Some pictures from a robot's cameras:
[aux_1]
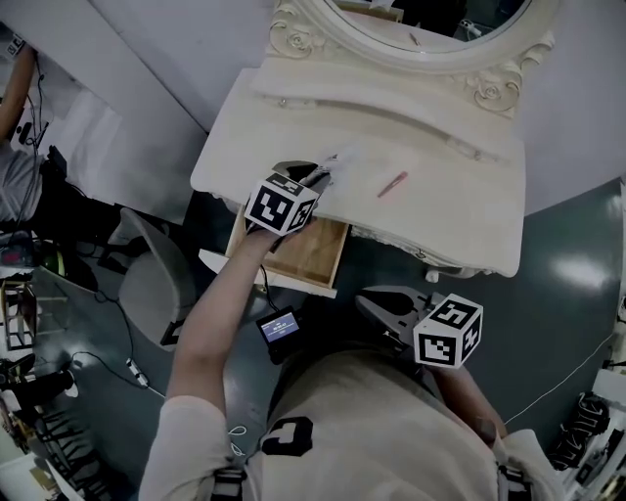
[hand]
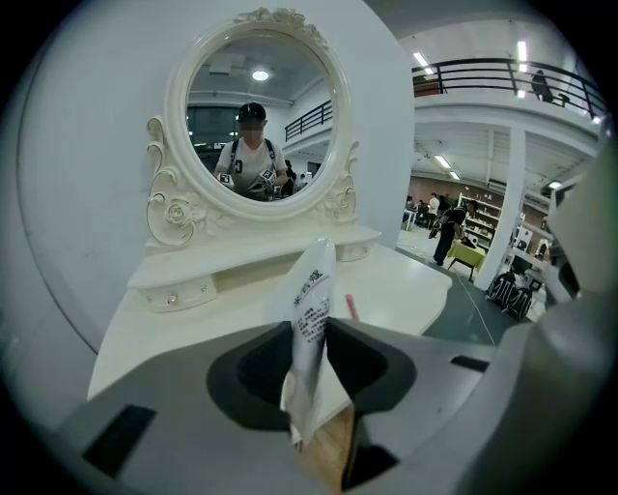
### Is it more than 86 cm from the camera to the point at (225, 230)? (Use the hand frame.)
No

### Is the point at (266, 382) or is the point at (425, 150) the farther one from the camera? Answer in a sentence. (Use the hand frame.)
Seen from the camera, of the point at (266, 382) and the point at (425, 150) the further one is the point at (425, 150).

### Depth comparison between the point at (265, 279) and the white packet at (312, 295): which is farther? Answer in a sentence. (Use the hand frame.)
Ranking the point at (265, 279) and the white packet at (312, 295) by depth, the farther comes out as the point at (265, 279).

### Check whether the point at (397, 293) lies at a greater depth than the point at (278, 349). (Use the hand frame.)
Yes

